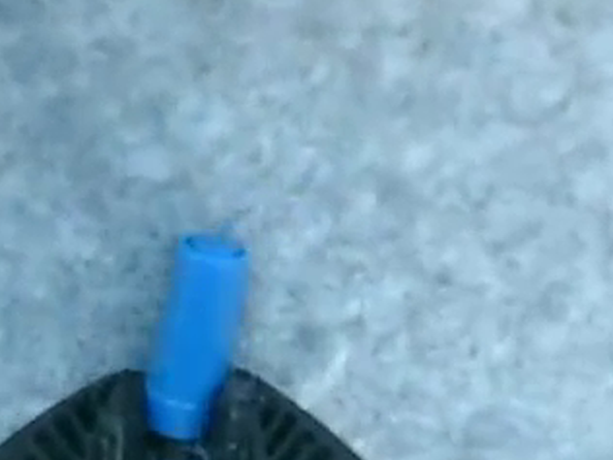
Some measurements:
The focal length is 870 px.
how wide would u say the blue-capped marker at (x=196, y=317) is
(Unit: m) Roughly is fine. I'd put it at 0.01m.
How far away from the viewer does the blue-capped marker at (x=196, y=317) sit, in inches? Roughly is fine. Somewhere near 4in.
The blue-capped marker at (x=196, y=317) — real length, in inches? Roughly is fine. Maybe 1in.
